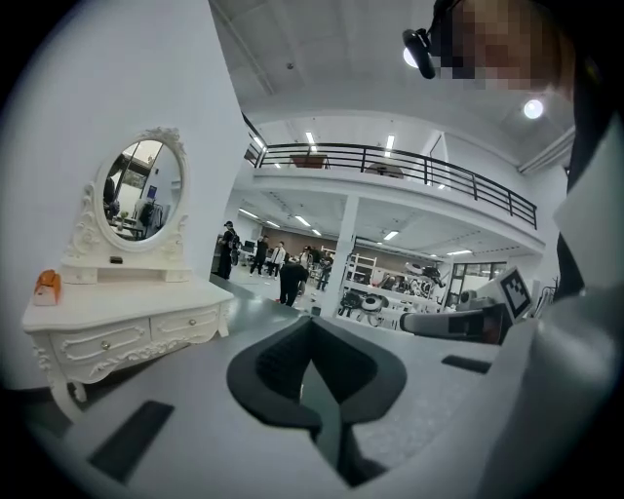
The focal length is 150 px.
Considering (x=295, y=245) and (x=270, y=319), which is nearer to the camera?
(x=270, y=319)

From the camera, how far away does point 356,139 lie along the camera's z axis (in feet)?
14.45

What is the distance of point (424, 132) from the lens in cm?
307.1

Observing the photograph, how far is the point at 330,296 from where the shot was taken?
262.7 centimetres

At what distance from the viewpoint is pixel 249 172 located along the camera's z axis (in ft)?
10.09

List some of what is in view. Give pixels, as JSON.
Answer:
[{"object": "oval mirror", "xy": [141, 191]}]

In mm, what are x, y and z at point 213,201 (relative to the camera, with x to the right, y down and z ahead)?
(-752, -358, 975)

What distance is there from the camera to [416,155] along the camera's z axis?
2616 millimetres

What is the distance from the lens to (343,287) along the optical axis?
2.69m

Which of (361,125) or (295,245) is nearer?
(361,125)

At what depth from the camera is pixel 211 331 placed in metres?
0.68

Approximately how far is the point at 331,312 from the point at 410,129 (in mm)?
5479

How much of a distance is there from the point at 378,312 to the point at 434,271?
1357 mm

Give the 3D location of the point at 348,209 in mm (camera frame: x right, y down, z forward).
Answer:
(688, -733, 2663)

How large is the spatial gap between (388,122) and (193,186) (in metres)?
5.20

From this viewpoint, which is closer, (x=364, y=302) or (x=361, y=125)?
(x=364, y=302)

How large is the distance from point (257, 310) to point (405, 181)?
11.398 feet

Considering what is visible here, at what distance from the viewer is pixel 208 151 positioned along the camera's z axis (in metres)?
0.79
